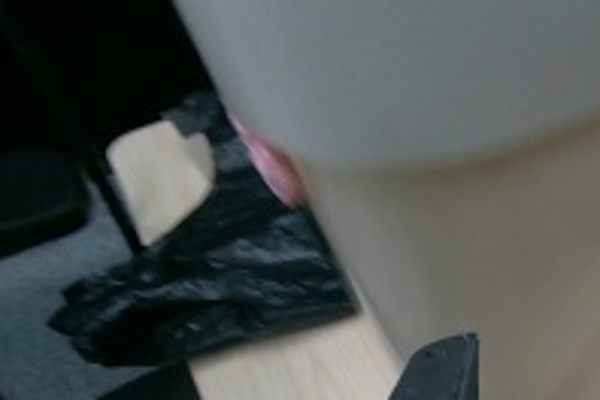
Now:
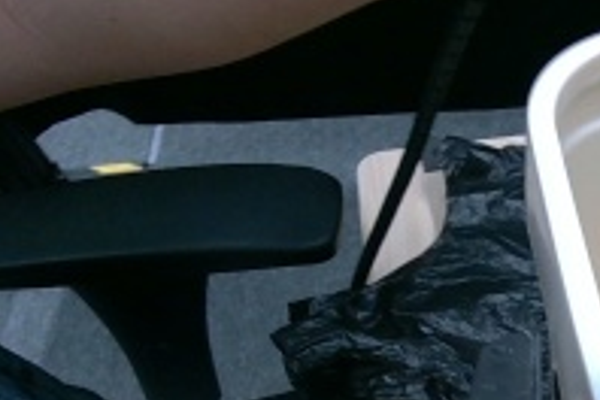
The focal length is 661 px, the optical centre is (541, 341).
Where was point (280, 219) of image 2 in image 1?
[15, 199]
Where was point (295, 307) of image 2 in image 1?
[70, 292]
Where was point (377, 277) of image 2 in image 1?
[153, 236]
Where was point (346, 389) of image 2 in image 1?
[152, 348]
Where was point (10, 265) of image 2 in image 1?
out of view
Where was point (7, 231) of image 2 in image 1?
out of view
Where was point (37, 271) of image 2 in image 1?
out of view
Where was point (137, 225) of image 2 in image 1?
out of view
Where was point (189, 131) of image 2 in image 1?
out of view
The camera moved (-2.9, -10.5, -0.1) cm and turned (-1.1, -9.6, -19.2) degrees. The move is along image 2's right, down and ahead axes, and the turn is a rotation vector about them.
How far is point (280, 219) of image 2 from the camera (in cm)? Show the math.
Match in image 1: (15, 199)
Lens distortion: small
Without the rotation = (15, 199) rotated by (1.1, 9.6, 19.2) degrees = (239, 68)
Disparity in y = 68 − 219 = -151 px
Pixels from centre = 68 − 341 = -273 px
Depth = (focal length × move down − pixels from centre × move ahead) / disparity = (661 × (-10.5) − (-273) × (-0.1)) / (-151) = (-6940.5 − 27.3) / (-151) = -6967.8 / (-151) = 46.1 cm
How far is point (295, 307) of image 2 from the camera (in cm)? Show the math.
Match in image 1: (70, 292)
Lens distortion: small
Without the rotation = (70, 292) rotated by (1.1, 9.6, 19.2) degrees = (256, 163)
Disparity in y = 163 − 307 = -144 px
Pixels from centre = 163 − 341 = -178 px
Depth = (focal length × move down − pixels from centre × move ahead) / disparity = (661 × (-10.5) − (-178) × (-0.1)) / (-144) = (-6940.5 − 17.8) / (-144) = -6958.3 / (-144) = 48.3 cm
